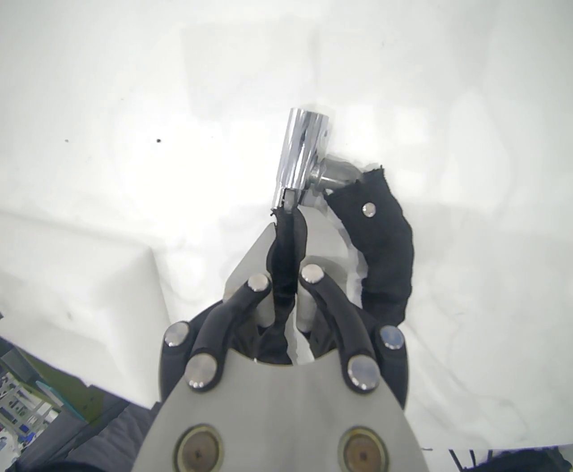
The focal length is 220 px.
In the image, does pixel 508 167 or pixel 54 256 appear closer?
pixel 508 167

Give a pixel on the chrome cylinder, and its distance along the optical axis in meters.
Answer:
(303, 151), 0.102 meters

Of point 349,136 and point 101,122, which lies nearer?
point 349,136

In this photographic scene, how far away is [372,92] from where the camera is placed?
0.095m

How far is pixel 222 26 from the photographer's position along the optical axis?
0.095 m

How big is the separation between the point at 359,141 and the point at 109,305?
7.18 inches

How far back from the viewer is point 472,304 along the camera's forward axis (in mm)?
129

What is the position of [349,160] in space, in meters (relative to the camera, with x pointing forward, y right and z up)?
(0.110, 0.033, 0.035)

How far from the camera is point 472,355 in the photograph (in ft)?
0.476

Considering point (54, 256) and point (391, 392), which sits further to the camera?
point (54, 256)

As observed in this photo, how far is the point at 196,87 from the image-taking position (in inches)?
4.28

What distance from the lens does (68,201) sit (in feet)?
0.532

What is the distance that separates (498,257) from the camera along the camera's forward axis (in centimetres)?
11.4

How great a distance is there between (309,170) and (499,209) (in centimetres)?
9.9

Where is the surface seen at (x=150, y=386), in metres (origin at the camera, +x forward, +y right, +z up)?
(0.190, -0.126, -0.148)

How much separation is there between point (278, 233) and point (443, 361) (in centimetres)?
15.9

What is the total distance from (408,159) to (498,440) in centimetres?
29.2

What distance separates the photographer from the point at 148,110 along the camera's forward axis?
119 millimetres
